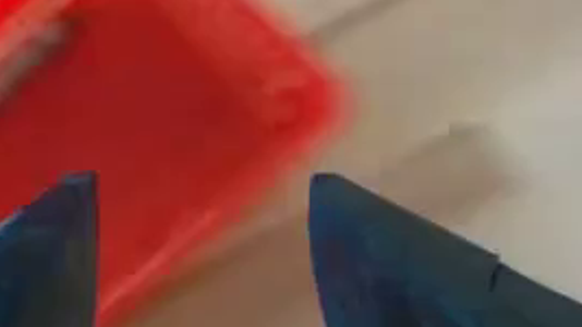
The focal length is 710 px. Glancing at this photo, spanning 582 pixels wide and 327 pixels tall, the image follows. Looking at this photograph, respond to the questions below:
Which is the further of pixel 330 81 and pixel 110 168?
pixel 110 168

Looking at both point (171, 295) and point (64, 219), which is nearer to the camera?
point (64, 219)

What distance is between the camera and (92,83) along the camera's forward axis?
235 mm

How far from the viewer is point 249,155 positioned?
228mm

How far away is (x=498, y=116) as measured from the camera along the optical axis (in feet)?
0.756

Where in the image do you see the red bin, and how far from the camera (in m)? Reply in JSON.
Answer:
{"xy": [27, 86], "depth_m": 0.236}

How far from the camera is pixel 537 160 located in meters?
0.227

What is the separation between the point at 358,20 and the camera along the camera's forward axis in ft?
0.781

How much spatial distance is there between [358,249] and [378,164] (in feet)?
0.458

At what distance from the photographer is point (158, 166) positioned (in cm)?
22.9

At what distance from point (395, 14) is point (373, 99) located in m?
0.030

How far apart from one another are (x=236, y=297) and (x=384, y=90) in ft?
0.262

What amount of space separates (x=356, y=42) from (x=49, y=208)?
164mm

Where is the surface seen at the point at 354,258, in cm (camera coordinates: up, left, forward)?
(-1.1, -0.7, 9.2)

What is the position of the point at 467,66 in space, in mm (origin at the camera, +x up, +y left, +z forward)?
(31, -53, 233)

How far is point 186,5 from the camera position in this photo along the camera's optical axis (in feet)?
0.725

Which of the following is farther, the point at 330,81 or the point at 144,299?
the point at 144,299

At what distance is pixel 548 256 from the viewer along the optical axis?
8.77 inches
